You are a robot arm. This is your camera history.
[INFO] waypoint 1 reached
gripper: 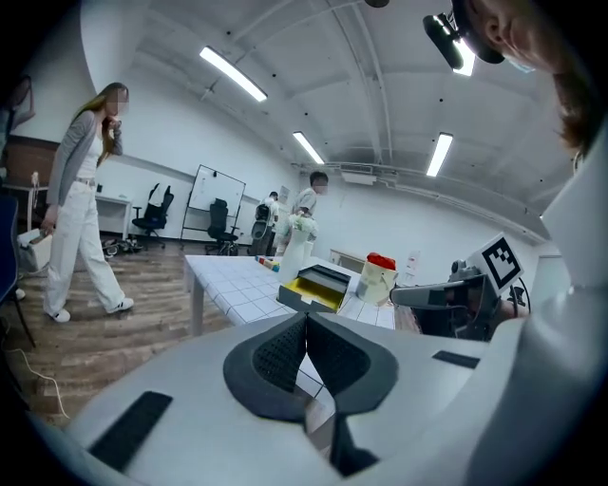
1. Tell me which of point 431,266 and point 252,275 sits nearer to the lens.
The closer one is point 252,275.
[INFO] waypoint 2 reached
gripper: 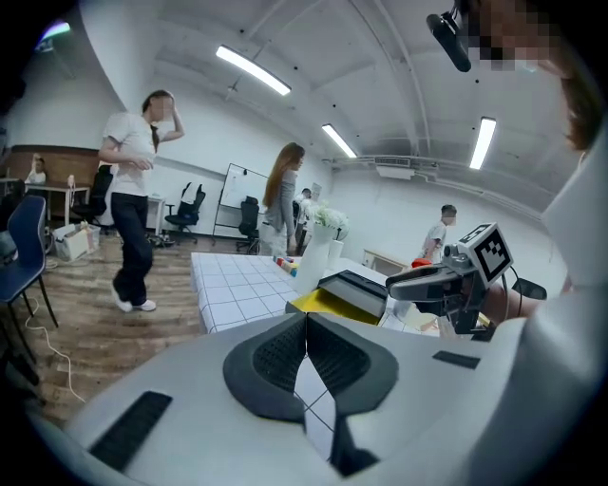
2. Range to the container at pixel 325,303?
About 42.9 cm.
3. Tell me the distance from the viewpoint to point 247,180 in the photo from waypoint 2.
Roughly 294.3 cm from the viewpoint.
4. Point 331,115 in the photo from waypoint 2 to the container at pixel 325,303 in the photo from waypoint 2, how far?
Close to 373.6 cm.
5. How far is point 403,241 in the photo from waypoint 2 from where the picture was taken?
Maybe 327.2 cm.
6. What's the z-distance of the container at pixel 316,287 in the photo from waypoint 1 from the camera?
The container at pixel 316,287 in the photo from waypoint 1 sits about 59.1 cm away.
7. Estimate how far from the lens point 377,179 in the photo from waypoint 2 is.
About 383.4 cm from the camera.
